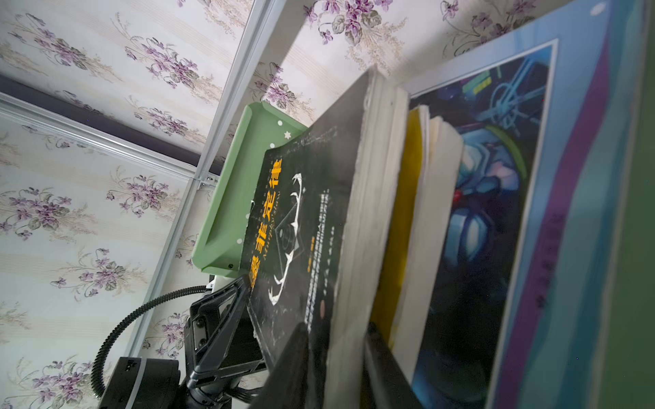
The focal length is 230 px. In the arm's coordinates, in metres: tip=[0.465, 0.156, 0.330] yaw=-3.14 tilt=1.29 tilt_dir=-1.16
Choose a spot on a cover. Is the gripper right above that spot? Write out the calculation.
Cover: at (294, 232)
Where the gripper would land: (329, 333)
Gap right in the picture ≈ -0.021 m
Gap up in the picture ≈ 0.051 m
Picture right, in the arm's axes = (cos(yaw), sin(yaw)) = (cos(-3.14), sin(-3.14)) = (-1.000, -0.002)
Picture up, in the arm's axes = (-sin(yaw), cos(yaw)) = (0.002, -1.000)
Move = gap right · picture right + gap up · picture up = -0.021 · (-1.000, -0.002) + 0.051 · (0.002, -1.000) = (0.021, -0.051) m
New position = tip + move = (0.465, 0.156) + (0.021, -0.051) = (0.486, 0.105) m
Length of the move = √(0.021² + (-0.051)²) = 0.055 m
Lined up (within 0.02 m)? 0.055 ≥ 0.02, so no
